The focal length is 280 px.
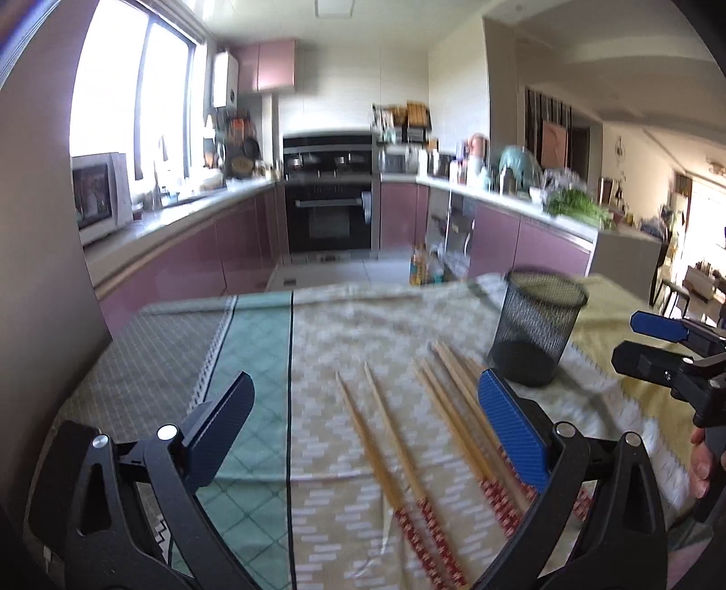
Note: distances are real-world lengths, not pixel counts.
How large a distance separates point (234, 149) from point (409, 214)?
1.821 metres

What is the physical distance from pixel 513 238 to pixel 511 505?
1.178m

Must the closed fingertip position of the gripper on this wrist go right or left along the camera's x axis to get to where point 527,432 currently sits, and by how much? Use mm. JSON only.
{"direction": "right", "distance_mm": 51}

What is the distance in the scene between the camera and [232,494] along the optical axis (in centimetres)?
13.9

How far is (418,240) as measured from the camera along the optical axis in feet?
8.310

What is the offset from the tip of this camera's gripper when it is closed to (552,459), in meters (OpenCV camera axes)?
(0.055, 0.014, -0.073)

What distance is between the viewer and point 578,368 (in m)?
0.247

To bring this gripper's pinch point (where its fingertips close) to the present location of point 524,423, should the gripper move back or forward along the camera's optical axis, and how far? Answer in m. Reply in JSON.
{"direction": "back", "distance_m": 0.058}

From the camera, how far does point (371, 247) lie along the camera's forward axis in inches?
101.49

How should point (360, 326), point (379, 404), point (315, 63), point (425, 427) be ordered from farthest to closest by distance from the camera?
point (315, 63), point (360, 326), point (379, 404), point (425, 427)

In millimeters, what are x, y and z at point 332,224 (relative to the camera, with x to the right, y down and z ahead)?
(-296, -612, 2430)

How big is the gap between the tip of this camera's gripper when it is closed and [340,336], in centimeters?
19.1

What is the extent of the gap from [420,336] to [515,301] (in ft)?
0.403

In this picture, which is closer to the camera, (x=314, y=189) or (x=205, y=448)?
(x=205, y=448)

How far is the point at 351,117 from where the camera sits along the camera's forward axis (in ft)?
8.073

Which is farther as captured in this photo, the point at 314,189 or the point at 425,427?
the point at 314,189

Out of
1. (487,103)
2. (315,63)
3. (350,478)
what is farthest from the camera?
(315,63)

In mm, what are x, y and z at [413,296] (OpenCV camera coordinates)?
(68, 4, 398)

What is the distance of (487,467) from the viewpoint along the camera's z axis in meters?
0.161

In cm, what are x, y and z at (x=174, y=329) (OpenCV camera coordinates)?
(-25.6, 4.8, 31.0)

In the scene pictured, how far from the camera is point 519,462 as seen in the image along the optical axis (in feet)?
0.227

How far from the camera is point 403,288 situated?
41.6 centimetres

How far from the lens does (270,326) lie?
1.088 ft

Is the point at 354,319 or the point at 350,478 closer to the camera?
the point at 350,478

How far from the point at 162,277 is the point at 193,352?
1.551ft

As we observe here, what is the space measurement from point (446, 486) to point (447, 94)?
9.224ft

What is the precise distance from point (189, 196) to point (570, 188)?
211.1cm
